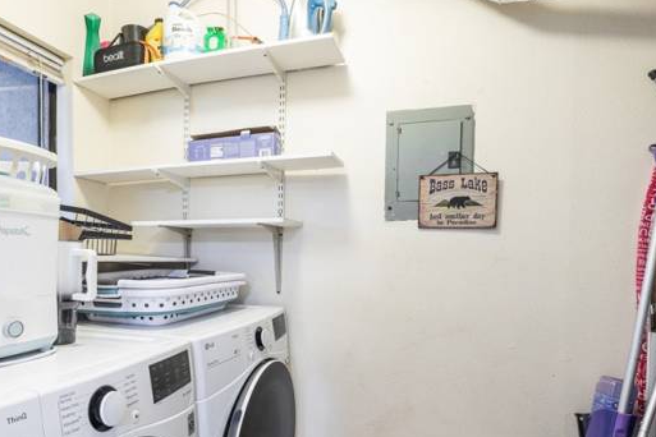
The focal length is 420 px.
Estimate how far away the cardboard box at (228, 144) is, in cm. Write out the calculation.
Edges: (186, 147), (281, 140)
True size ~ 38.1 cm
Apparent size = sqrt((281 - 186)**2 + (147 - 140)**2) = 95 px
Depth = focal length * true size / apparent size = 420 * 38.1 / 95 = 168.4 cm
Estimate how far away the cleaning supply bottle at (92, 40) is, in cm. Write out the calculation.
Edges: (91, 13), (90, 75)
True size ~ 28.1 cm
Apparent size = sqrt((91 - 90)**2 + (75 - 13)**2) = 62 px
Depth = focal length * true size / apparent size = 420 * 28.1 / 62 = 190.4 cm
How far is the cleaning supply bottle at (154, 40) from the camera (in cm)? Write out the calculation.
Edges: (154, 19), (153, 62)
True size ~ 19.0 cm
Apparent size = sqrt((154 - 153)**2 + (62 - 19)**2) = 43 px
Depth = focal length * true size / apparent size = 420 * 19.0 / 43 = 185.6 cm
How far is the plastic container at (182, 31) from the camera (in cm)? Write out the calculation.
Edges: (178, 3), (178, 58)
True size ~ 22.6 cm
Apparent size = 58 - 3 = 55 px
Depth = focal length * true size / apparent size = 420 * 22.6 / 55 = 172.6 cm
